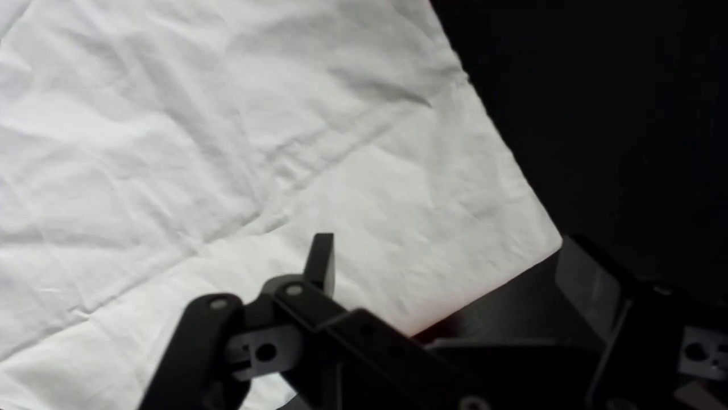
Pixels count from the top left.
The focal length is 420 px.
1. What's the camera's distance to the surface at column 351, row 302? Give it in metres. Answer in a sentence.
The camera sees the surface at column 351, row 302 at a depth of 0.291m.
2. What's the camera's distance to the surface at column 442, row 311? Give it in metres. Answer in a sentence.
The camera sees the surface at column 442, row 311 at a depth of 0.289m.
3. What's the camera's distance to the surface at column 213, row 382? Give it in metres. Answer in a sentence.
The camera sees the surface at column 213, row 382 at a depth of 0.083m.
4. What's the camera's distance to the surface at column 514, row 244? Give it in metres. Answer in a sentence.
The camera sees the surface at column 514, row 244 at a depth of 0.269m.
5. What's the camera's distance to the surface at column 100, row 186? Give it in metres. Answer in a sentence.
The camera sees the surface at column 100, row 186 at a depth of 0.280m.
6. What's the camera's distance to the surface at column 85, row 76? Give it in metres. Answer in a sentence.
The camera sees the surface at column 85, row 76 at a depth of 0.258m.
